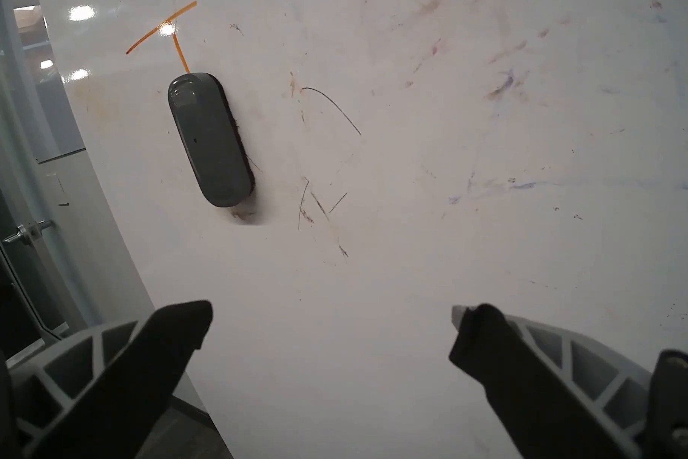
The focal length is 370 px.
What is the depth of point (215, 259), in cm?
43.9
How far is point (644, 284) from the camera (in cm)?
21.1
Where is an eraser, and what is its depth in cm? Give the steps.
Pixel: (210, 140)
Edges: (187, 73), (234, 205)
Size in pixels = √((234 - 187)² + (205 - 73)²) = 140 px
Physical size ≈ 12.4 cm
Distance from the camera = focal length · physical size / size in pixels = 370 · 12.4 / 140 = 32.8 cm
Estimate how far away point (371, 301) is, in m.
0.338
